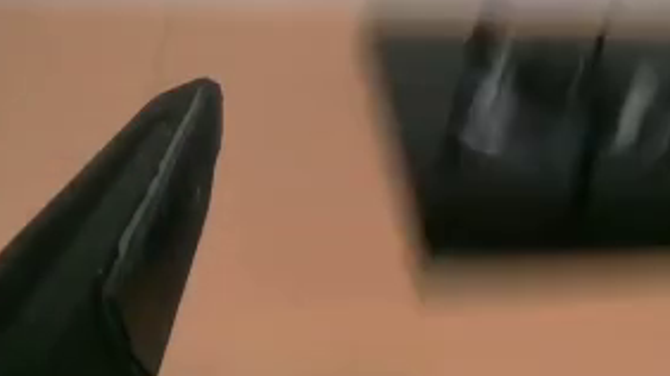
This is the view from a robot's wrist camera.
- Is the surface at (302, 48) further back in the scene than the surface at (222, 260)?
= Yes
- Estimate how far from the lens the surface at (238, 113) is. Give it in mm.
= 557
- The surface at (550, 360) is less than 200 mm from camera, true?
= No
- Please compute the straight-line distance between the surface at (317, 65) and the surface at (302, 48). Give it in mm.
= 28
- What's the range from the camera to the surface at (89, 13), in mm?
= 660
